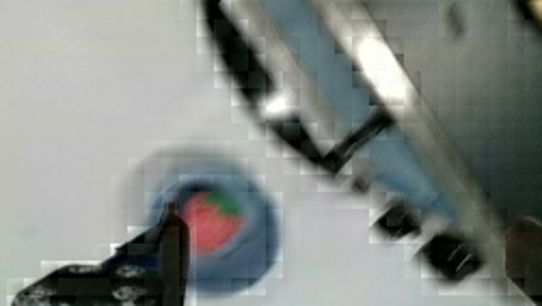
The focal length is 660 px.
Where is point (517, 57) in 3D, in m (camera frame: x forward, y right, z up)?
(0.464, 0.165, 0.065)

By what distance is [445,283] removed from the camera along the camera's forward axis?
50.6 centimetres

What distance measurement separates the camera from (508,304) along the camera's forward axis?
0.507 m

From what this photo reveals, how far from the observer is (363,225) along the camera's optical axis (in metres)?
0.504

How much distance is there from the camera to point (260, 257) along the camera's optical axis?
48.4 cm

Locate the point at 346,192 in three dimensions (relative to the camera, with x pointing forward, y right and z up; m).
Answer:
(0.502, 0.056, -0.029)

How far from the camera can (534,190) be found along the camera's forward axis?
0.473m

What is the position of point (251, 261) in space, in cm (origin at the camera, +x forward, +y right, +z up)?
(48.3, -1.4, -7.8)

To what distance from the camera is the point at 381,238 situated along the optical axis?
50.5cm

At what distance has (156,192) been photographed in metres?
0.469

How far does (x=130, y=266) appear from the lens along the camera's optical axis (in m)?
0.127

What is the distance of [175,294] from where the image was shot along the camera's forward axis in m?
0.119
